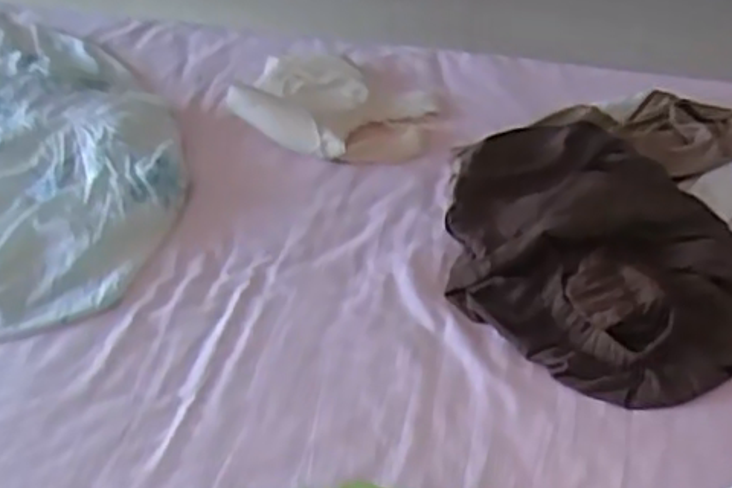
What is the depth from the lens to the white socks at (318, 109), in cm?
107.2
